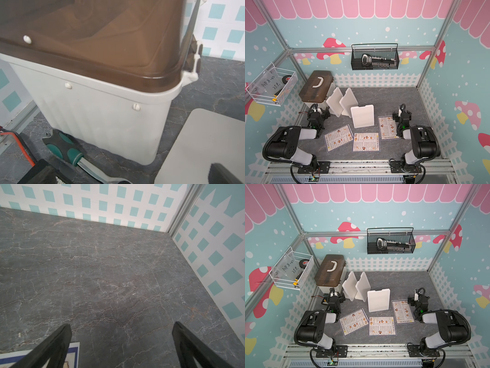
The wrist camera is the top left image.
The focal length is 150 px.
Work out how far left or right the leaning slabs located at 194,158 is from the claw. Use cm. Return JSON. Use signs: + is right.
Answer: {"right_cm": 8}
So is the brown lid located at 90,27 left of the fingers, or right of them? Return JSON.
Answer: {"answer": "left"}
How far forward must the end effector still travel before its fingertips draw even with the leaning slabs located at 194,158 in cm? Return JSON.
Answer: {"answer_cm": 8}
